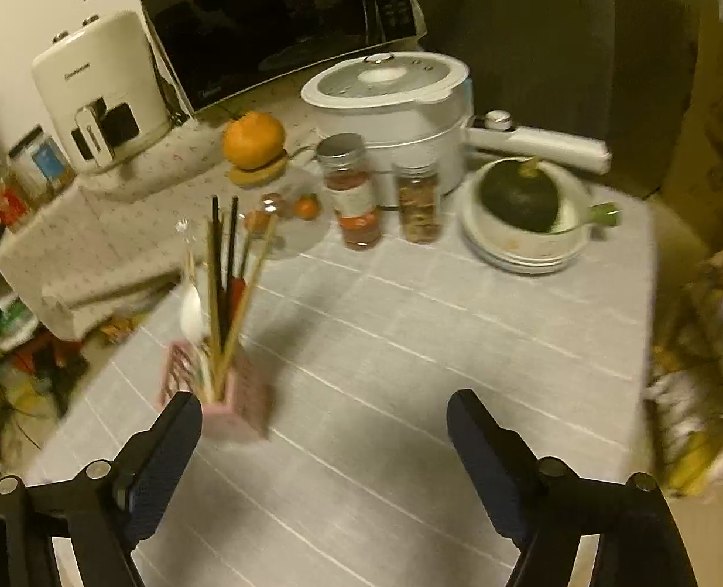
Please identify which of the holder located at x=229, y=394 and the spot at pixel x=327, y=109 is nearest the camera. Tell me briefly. Closer: the holder located at x=229, y=394
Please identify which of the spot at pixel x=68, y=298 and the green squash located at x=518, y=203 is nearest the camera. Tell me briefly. Closer: the green squash located at x=518, y=203
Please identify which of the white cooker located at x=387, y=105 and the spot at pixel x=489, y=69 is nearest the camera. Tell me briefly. Closer: the white cooker located at x=387, y=105
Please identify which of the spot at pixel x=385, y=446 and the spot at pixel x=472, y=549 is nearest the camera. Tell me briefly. Closer: the spot at pixel x=472, y=549
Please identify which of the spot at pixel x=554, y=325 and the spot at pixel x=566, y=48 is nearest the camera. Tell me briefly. Closer: the spot at pixel x=554, y=325
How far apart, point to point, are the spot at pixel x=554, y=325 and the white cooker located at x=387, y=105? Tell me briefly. Looks like 309 mm.
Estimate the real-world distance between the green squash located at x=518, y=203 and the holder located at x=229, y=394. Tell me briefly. Just about 340 mm.
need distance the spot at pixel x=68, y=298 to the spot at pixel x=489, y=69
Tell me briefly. approx 1085 mm
